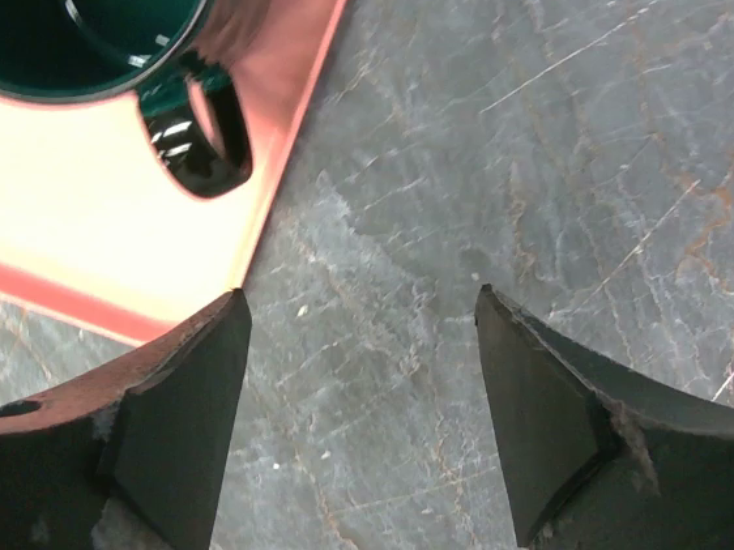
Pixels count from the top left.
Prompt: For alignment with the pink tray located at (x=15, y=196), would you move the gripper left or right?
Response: left

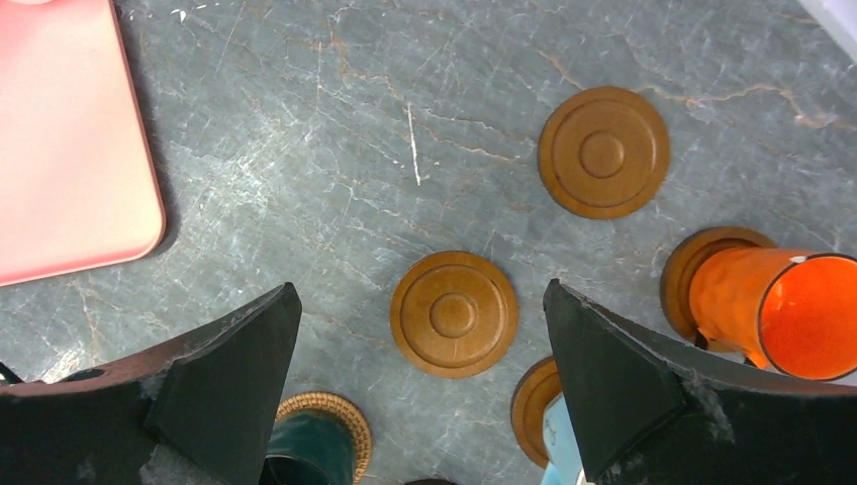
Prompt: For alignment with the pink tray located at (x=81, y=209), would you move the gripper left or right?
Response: left

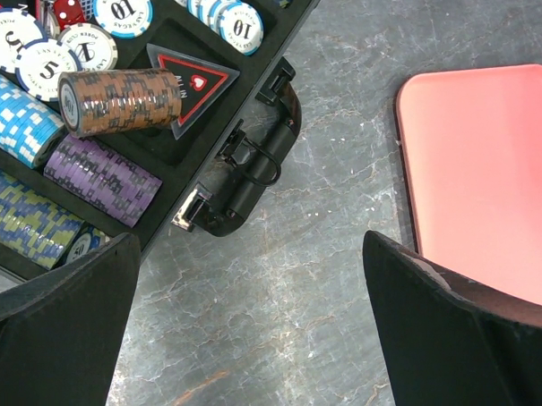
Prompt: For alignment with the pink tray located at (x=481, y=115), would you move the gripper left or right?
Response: right

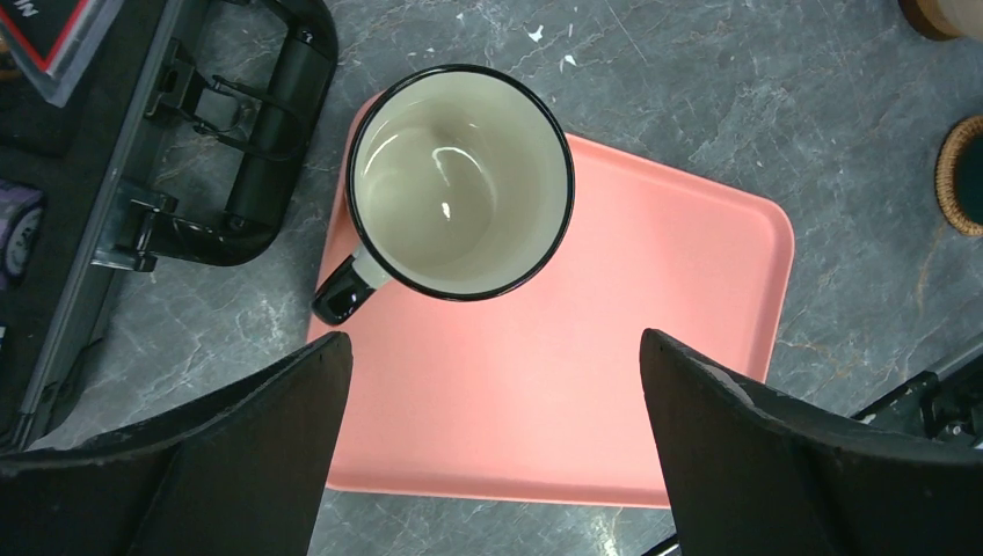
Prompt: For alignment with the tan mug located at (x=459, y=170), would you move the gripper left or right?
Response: left

